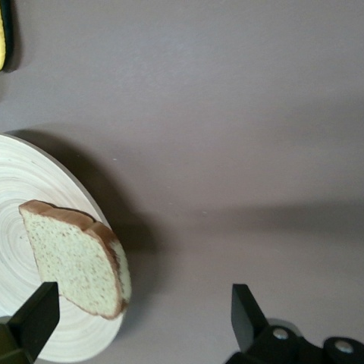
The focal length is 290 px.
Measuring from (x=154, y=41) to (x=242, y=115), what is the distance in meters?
0.10

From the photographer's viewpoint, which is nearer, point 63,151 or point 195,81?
point 195,81

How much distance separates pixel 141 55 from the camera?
0.25 meters

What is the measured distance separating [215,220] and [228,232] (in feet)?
0.05

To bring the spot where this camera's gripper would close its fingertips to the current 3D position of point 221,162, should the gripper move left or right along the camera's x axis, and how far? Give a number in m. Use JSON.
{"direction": "right", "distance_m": 0.054}

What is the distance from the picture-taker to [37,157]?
0.28 meters

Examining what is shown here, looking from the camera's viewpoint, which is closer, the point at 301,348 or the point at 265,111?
the point at 301,348

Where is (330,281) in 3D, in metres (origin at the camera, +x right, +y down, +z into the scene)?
(0.130, 0.087, 0.262)

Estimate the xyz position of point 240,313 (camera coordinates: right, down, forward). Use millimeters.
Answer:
(26, 58, 130)

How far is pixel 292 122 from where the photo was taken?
23.3 cm

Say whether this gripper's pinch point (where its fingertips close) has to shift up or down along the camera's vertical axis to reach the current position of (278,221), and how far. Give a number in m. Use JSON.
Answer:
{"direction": "up", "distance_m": 0.026}

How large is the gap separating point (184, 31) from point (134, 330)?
336 millimetres

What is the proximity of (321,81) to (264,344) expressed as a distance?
7.49 inches

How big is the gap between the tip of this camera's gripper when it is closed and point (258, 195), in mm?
137

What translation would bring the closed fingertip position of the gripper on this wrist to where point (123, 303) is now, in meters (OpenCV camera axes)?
(-0.036, 0.055, 0.111)

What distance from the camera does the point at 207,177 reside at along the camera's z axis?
26.9cm

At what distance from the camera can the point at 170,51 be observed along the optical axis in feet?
0.81

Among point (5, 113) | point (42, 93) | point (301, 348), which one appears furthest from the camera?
point (5, 113)

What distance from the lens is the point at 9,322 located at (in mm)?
110

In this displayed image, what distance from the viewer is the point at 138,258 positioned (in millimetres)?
322

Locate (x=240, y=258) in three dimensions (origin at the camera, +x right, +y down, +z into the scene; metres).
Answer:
(0.055, 0.073, 0.283)

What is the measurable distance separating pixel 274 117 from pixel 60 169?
19.5cm

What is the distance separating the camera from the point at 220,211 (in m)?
0.28

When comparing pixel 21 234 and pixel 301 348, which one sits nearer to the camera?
pixel 301 348

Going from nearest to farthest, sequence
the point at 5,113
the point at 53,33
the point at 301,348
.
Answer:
the point at 301,348 → the point at 53,33 → the point at 5,113

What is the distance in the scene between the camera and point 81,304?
30.6cm

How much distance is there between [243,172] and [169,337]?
22.1cm
